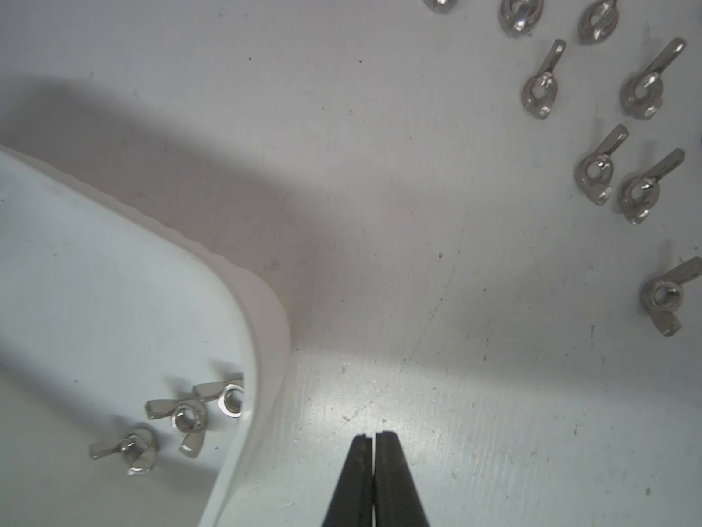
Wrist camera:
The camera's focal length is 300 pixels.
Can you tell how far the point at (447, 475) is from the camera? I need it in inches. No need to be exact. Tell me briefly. Maybe 6 inches.
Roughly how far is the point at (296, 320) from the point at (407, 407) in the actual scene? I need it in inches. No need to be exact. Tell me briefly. That's roughly 3 inches.
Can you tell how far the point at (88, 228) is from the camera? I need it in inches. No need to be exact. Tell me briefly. I'd say 7 inches.
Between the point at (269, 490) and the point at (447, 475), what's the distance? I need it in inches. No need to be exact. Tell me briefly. About 4 inches apart.
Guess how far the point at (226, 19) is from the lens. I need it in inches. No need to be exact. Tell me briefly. 7 inches.
